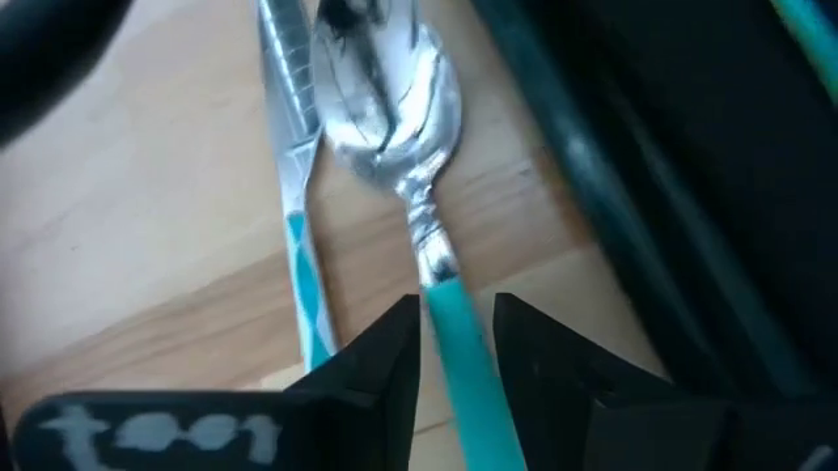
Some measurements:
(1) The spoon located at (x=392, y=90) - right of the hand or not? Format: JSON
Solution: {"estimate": false}
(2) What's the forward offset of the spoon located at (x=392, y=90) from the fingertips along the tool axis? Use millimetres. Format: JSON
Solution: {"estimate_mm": 26}
